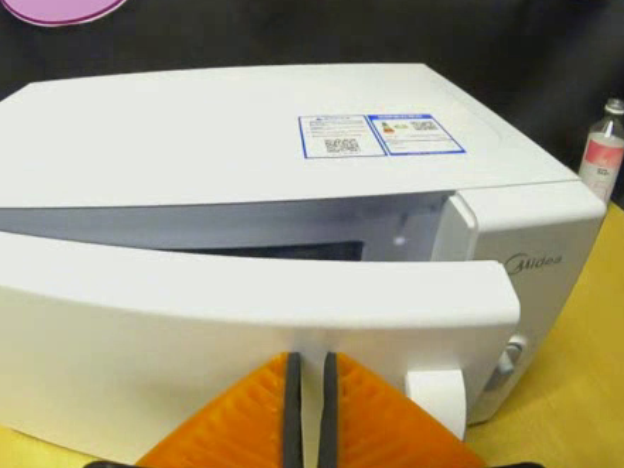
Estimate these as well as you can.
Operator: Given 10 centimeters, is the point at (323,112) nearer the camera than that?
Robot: no
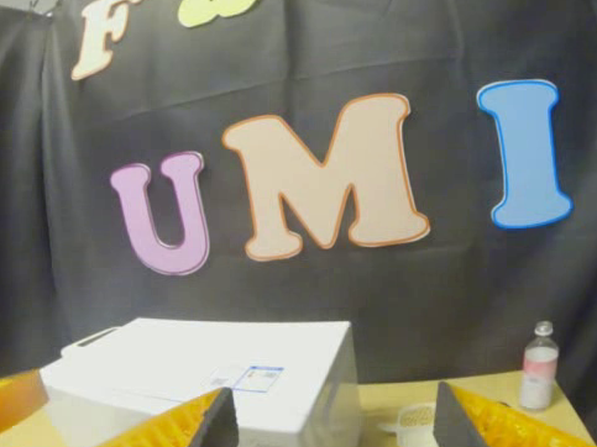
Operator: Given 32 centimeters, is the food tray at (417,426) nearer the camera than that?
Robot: no
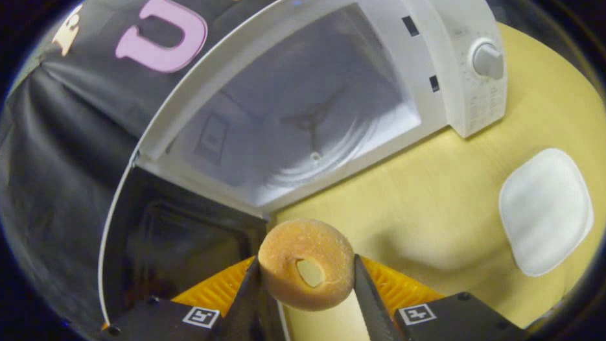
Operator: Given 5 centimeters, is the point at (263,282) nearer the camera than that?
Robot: no
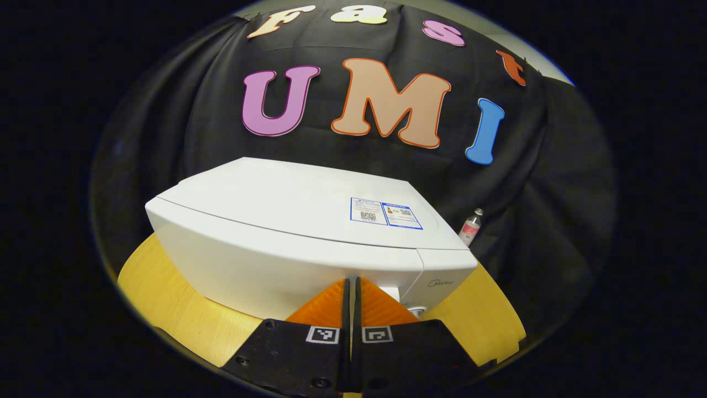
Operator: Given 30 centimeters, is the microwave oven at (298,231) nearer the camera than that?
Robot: yes
